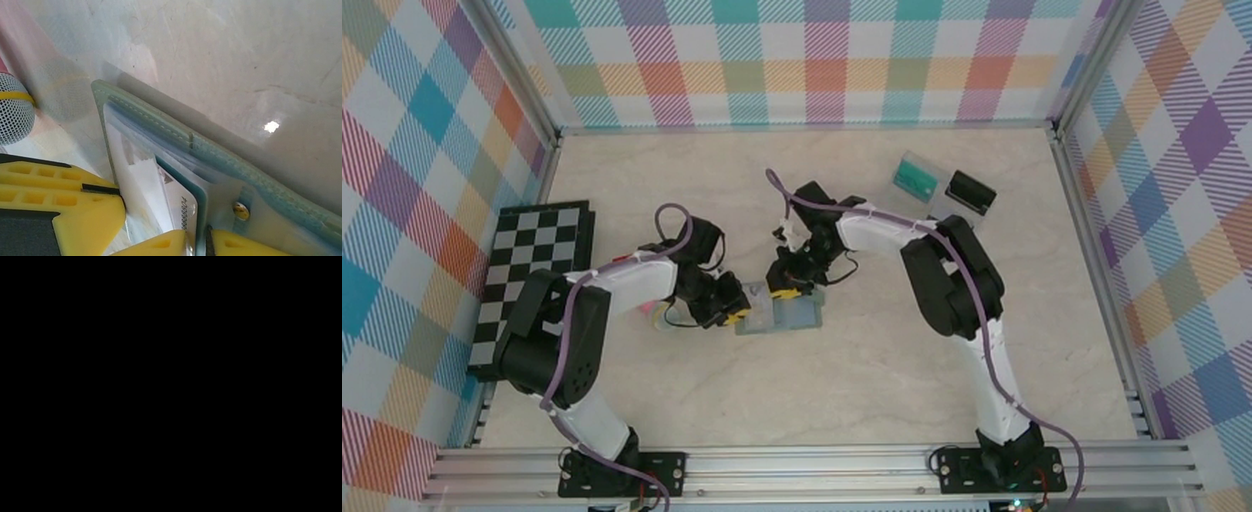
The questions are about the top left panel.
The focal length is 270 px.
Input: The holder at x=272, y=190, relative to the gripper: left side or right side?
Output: right
